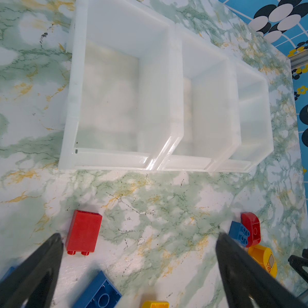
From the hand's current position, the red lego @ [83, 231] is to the left.
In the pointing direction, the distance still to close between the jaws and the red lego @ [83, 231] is 3 inches.
